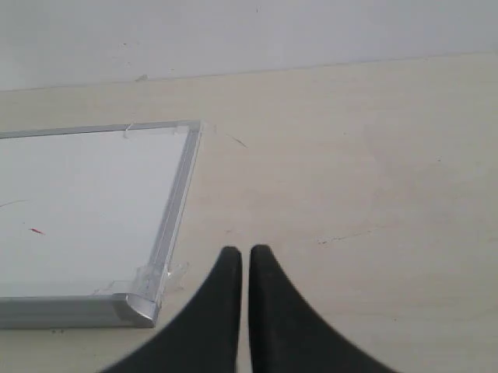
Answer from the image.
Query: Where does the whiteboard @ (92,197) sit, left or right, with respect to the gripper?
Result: left
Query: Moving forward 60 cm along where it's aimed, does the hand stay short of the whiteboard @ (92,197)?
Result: no
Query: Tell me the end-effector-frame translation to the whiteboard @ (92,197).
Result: 16.5 cm to the left, 10.2 cm down and 28.3 cm forward
